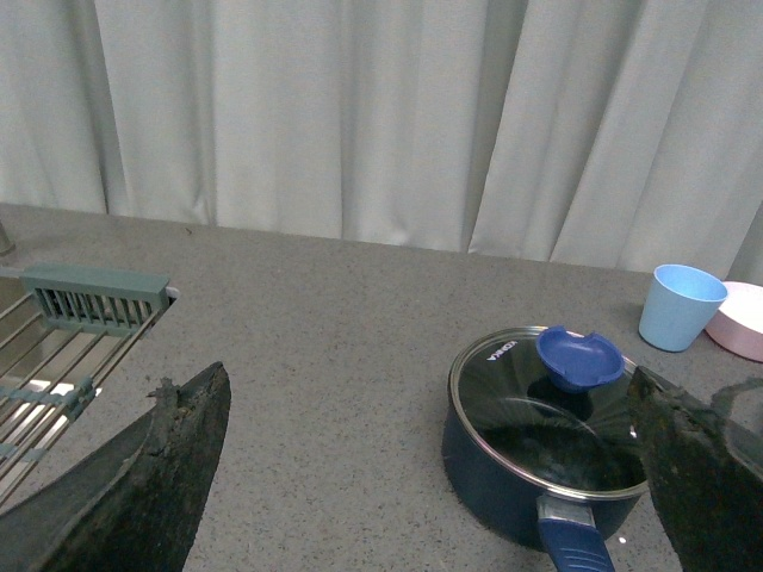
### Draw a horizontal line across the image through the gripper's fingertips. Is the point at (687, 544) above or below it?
The point at (687, 544) appears below the gripper's fingertips in the image.

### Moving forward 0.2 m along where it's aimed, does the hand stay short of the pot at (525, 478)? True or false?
false

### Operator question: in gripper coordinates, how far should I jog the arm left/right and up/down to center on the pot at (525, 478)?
Move the gripper 3.3 in right and 7.5 in down.

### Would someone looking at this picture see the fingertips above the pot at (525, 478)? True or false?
True.

